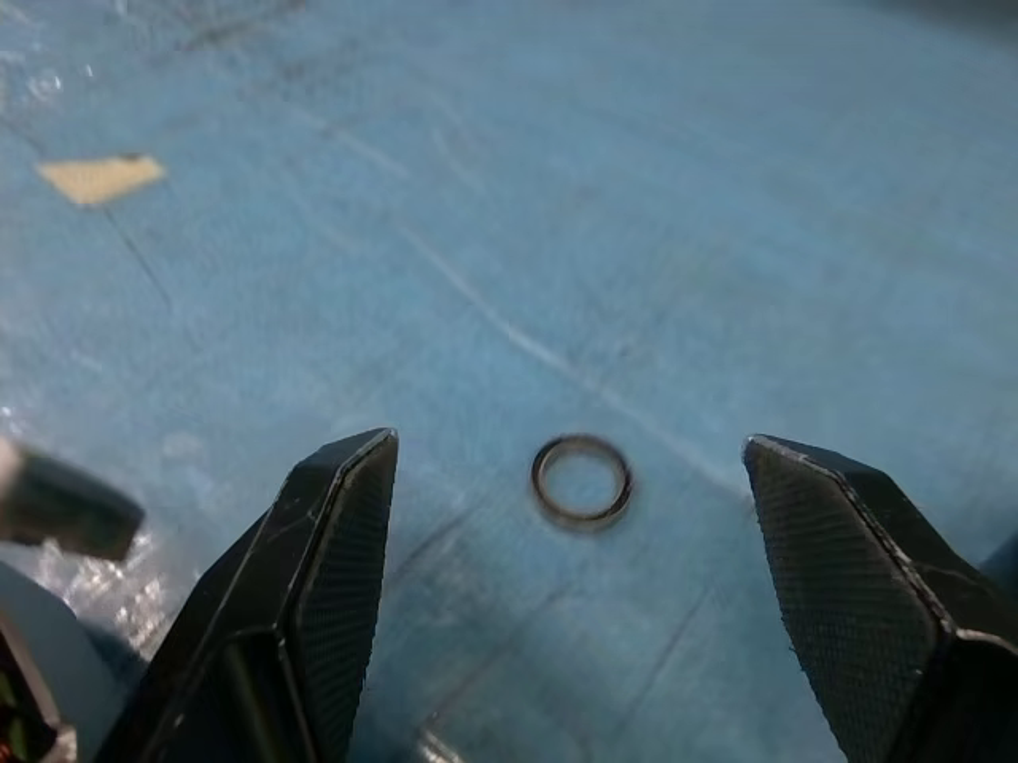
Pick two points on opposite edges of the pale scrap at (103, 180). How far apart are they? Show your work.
Real span ≈ 3.2 cm
Edges: (51, 185), (164, 175)
Apparent span = sqrt((164 - 51)^2 + (185 - 175)^2) = 113 px
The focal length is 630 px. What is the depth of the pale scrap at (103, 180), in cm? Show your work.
Depth = focal length * real span / apparent span = 630 * 3.2 / 113 = 17.8 cm
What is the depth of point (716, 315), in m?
0.162
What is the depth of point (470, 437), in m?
0.135
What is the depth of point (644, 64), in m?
0.242
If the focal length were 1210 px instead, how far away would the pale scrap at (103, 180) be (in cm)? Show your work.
Depth = focal length * real span / apparent span = 1210 * 3.2 / 113 = 34.3 cm
